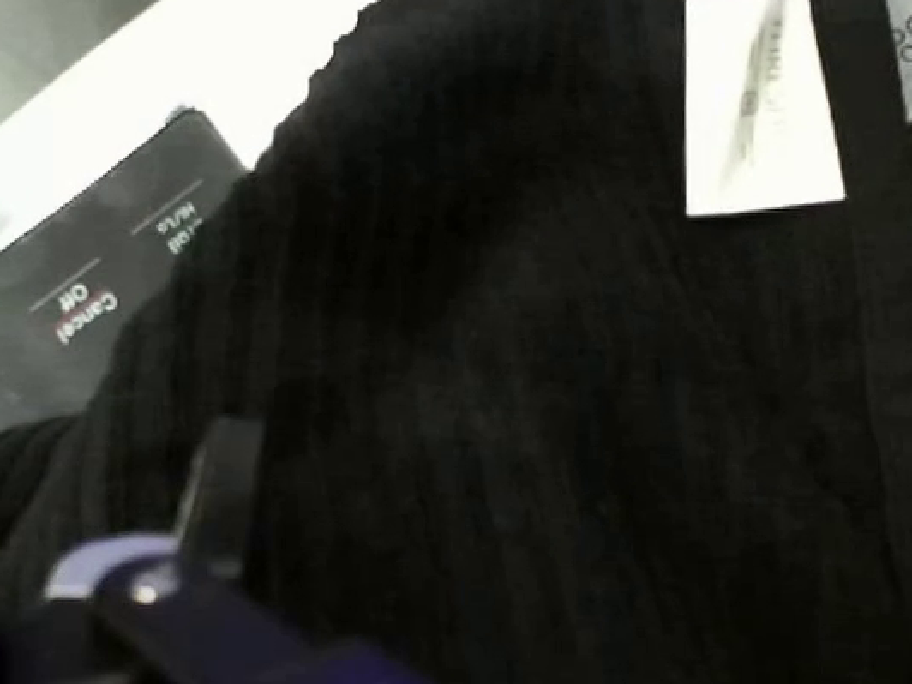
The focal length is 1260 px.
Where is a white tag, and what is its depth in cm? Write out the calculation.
Position in the image: (760, 107)
Endpoints: (686, 107), (827, 94)
Span in the image = sqrt((827 - 686)**2 + (107 - 94)**2) = 142 px
Real span ~ 2.6 cm
Depth = focal length * real span / span in the image = 1260 * 2.6 / 142 = 23.1 cm
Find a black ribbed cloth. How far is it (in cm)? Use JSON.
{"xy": [592, 393], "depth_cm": 19.5}
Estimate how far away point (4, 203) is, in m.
0.304
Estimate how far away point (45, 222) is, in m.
0.301
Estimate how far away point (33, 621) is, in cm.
11.8
